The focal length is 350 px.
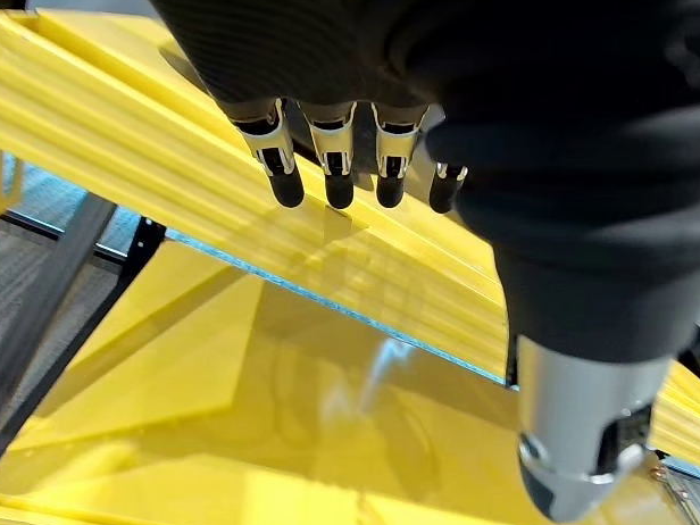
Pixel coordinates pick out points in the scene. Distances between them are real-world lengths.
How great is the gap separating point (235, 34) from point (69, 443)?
1.282ft

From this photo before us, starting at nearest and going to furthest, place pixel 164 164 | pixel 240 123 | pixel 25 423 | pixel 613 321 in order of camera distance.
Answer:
pixel 613 321 < pixel 240 123 < pixel 164 164 < pixel 25 423

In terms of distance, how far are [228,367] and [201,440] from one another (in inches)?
4.06

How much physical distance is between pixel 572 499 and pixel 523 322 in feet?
0.127

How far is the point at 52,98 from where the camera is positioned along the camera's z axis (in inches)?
5.29

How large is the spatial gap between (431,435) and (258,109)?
597 millimetres

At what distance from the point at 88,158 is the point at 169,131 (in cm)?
3.7

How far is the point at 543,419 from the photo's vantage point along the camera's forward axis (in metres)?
0.063

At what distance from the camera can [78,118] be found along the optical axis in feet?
0.455

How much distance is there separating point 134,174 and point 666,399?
1.142 ft

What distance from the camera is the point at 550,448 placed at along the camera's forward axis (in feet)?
0.210

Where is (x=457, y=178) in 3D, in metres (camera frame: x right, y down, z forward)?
(0.041, -0.032, 0.140)

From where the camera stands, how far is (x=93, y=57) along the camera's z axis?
0.455 ft

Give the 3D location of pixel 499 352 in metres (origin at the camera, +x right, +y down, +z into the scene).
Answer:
(0.090, 0.055, 0.211)

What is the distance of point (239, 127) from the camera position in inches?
4.33

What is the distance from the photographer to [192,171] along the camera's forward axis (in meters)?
0.152

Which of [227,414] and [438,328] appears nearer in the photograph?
[438,328]

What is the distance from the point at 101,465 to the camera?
31.2cm

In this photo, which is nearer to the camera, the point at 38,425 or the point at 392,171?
the point at 392,171

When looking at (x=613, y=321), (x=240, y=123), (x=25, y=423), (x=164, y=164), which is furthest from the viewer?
(x=25, y=423)

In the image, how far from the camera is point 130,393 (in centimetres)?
37.3

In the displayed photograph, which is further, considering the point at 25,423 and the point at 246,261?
the point at 25,423

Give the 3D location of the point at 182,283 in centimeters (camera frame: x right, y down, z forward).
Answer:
(-24.5, 3.2, 52.7)
